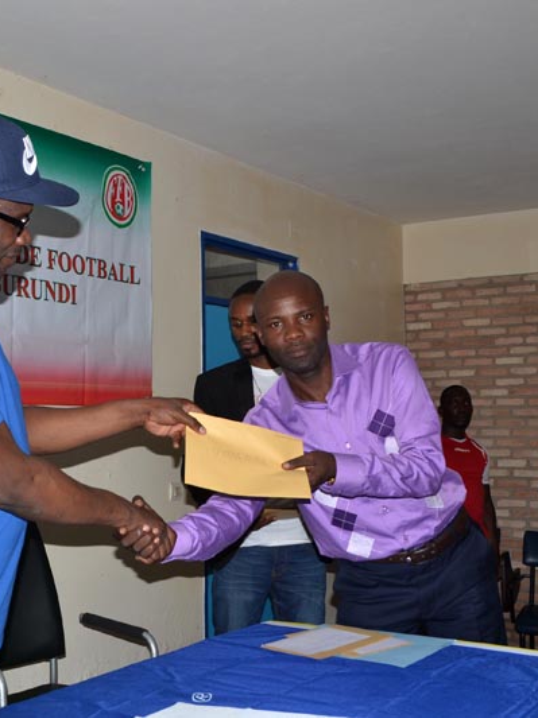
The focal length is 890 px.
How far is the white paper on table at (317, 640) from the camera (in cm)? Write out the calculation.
Edge pixels: (272, 650), (369, 633)
True span ≈ 25.4 cm
Span in the image = √((369 - 272)² + (650 - 633)²) = 98 px
Distance = focal length × true span / span in the image = 890 × 25.4 / 98 = 230.7 cm
